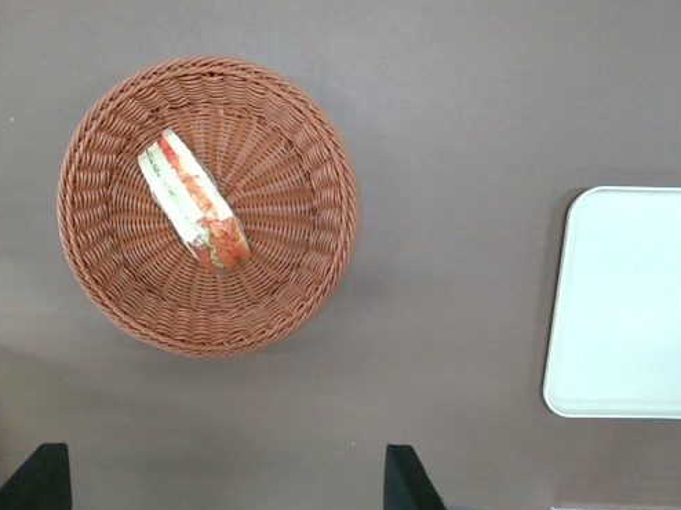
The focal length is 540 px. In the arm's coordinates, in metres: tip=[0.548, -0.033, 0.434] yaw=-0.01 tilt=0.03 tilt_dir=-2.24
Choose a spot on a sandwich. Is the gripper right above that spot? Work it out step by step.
Sandwich: pixel (192, 201)
Spot straight below the gripper: (263, 257)
Gap right in the picture ≈ -0.060 m
Gap up in the picture ≈ 0.063 m
Picture right, in the arm's axes = (cos(yaw), sin(yaw)) = (cos(-0.01), sin(-0.01)) = (1.000, -0.010)
Picture up, in the arm's axes = (-sin(yaw), cos(yaw)) = (0.010, 1.000)
Move = gap right · picture right + gap up · picture up = -0.060 · (1.000, -0.010) + 0.063 · (0.010, 1.000) = (-0.059, 0.064) m
New position = tip + move = (0.548, -0.033) + (-0.059, 0.064) = (0.489, 0.031) m
Distance to move = √((-0.059)² + 0.064²) = 0.087 m
Lined up (within 0.02 m)? 0.087 ≥ 0.02, so no
